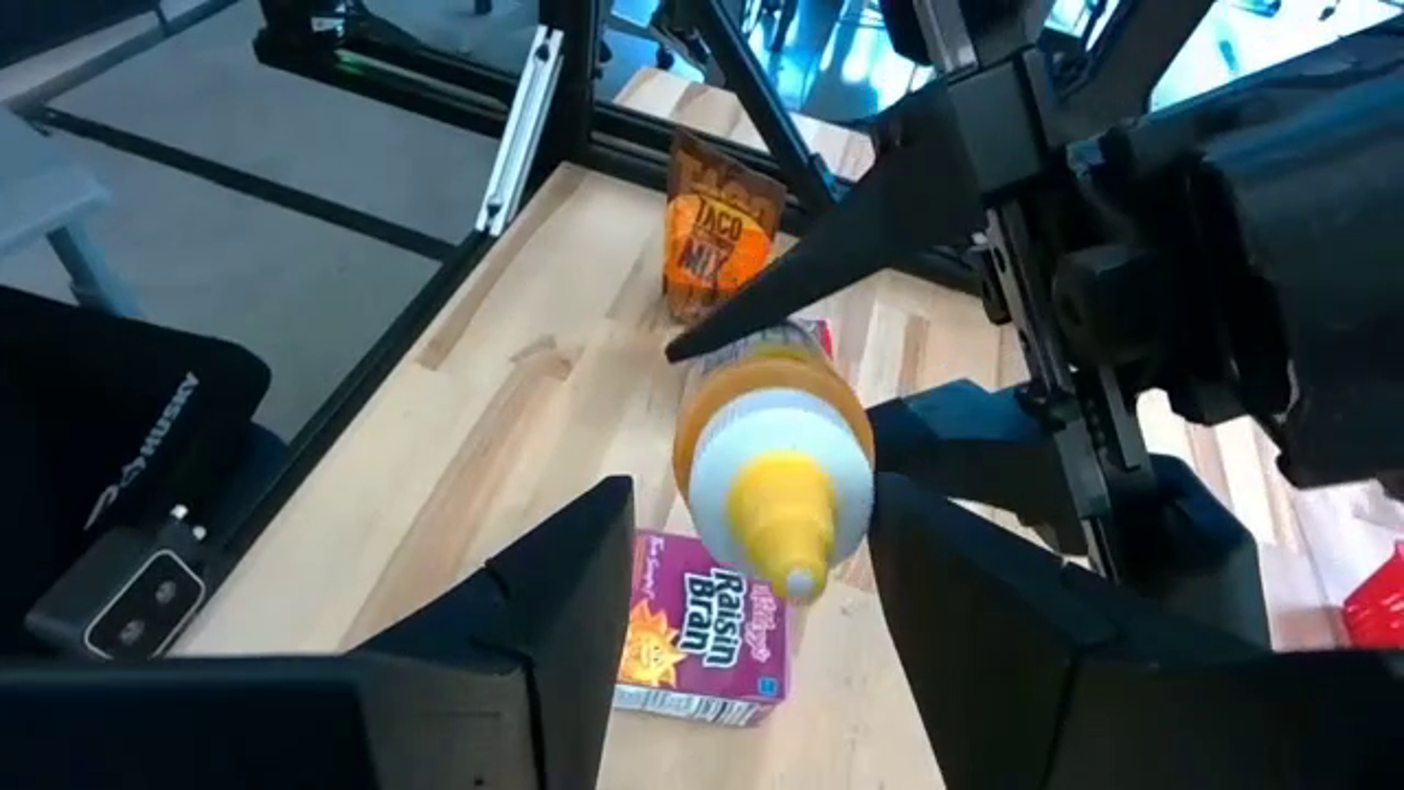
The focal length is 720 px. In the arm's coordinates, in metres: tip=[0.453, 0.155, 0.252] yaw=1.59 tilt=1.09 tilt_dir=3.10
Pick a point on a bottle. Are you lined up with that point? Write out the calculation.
Bottle: at (773, 442)
Where the gripper would land, going straight down: (767, 514)
Error right in the image ~ -0.001 m
Error up in the image ~ 0.004 m
Image right, in the arm's axes = (cos(yaw), sin(yaw)) = (cos(1.59), sin(1.59)) = (-0.019, 1.000)
Image up, in the arm's axes = (-sin(yaw), cos(yaw)) = (-1.000, -0.019)
Move = error right * image right + error up * image up = -0.001 * (-0.019, 1.000) + 0.004 * (-1.000, -0.019) = (-0.004, -0.001) m
Target = tip + move = (0.453, 0.155) + (-0.004, -0.001) = (0.449, 0.154) m
Length of the move = sqrt((-0.004)**2 + (-0.001)**2) = 0.004 m
Lined up (within 0.02 m)? 0.004 < 0.02, so yes
